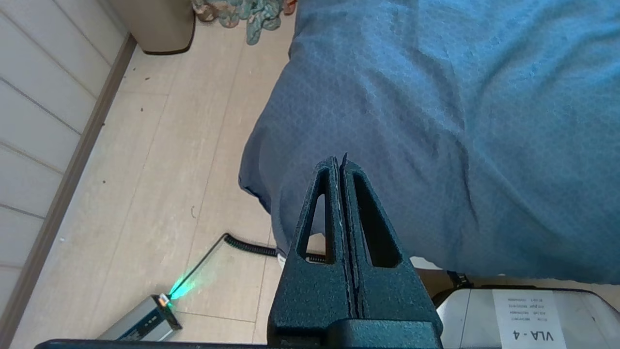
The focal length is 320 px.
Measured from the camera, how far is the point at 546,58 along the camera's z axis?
294 mm

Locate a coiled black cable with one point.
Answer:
[241, 244]

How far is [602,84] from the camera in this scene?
0.284 metres

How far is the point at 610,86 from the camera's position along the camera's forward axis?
28.4cm

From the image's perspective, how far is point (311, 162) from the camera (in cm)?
28.6

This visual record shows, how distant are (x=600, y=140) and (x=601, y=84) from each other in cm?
5.9

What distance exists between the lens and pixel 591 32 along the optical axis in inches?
11.91

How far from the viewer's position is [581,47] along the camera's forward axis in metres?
0.298

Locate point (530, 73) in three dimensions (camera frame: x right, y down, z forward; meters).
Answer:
(0.209, -0.101, 0.288)

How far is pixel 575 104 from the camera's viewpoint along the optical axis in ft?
0.915

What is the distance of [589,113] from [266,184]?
310 mm

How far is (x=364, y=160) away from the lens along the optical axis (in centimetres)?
27.4

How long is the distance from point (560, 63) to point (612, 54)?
53 millimetres

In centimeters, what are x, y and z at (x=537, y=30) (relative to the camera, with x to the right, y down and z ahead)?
(23.0, -15.0, 30.6)

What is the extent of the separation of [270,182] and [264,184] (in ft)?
0.055
